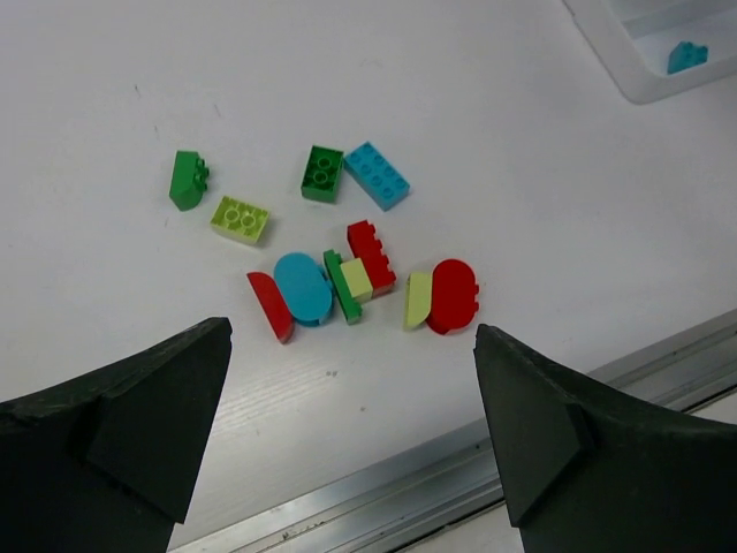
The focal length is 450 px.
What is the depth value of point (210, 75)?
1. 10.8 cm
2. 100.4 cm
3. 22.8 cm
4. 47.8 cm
4

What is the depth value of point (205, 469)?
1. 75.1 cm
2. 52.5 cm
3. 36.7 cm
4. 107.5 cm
3

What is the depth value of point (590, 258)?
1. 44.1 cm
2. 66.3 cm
1

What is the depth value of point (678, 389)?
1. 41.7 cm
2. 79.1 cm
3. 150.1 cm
1

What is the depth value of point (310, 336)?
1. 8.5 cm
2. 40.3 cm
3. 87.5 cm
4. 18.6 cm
2

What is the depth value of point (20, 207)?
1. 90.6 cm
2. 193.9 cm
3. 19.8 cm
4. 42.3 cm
4

